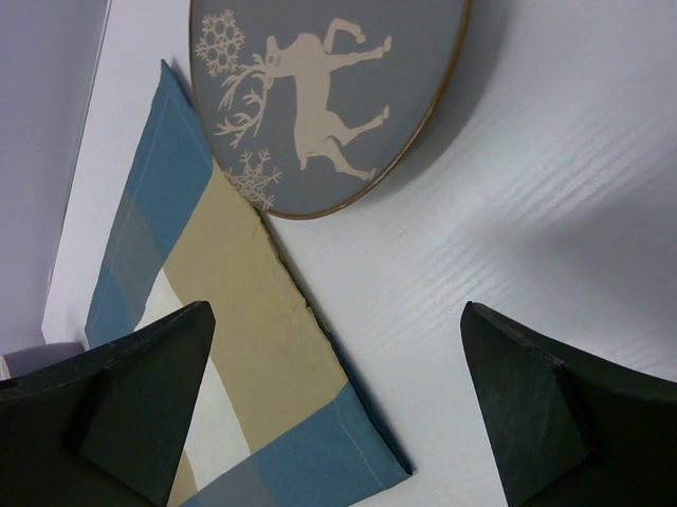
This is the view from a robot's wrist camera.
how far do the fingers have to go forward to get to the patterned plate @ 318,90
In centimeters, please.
Approximately 13.6 centimeters.

